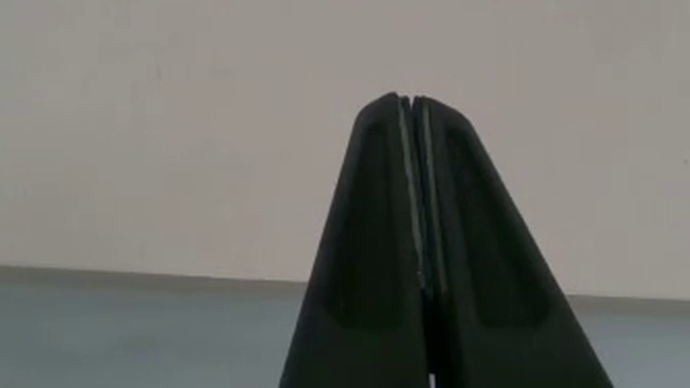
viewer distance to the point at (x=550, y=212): 31.6 centimetres
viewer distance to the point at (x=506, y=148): 33.3 centimetres
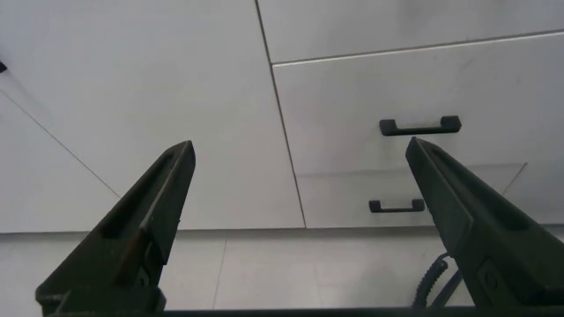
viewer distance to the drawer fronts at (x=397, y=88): 34.0 centimetres
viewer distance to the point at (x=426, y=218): 59.7 centimetres
